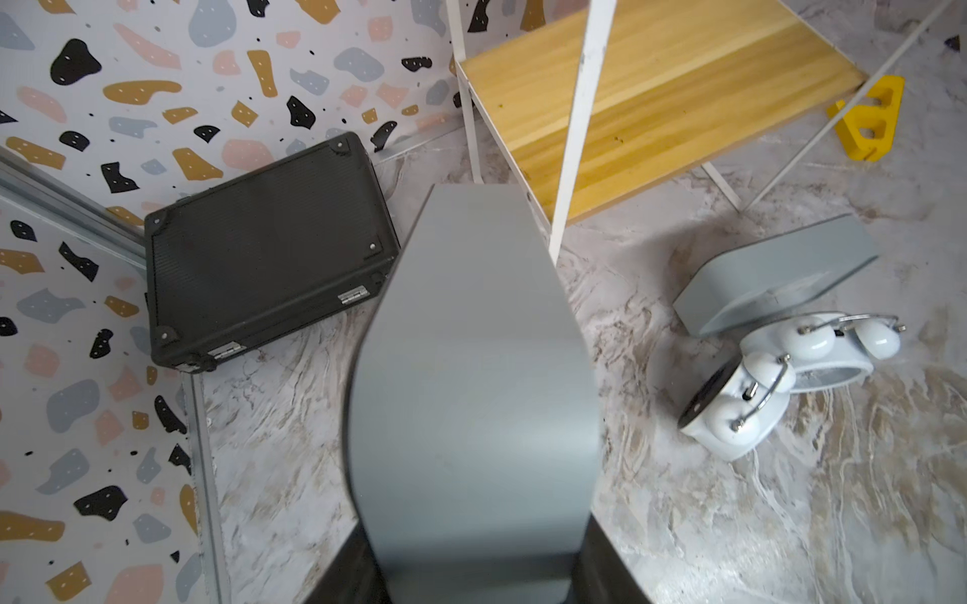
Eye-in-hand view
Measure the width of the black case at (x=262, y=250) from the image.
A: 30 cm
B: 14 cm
A
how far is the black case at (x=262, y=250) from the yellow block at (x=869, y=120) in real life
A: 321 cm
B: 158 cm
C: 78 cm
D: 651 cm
C
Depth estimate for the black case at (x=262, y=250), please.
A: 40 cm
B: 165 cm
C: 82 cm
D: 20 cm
A
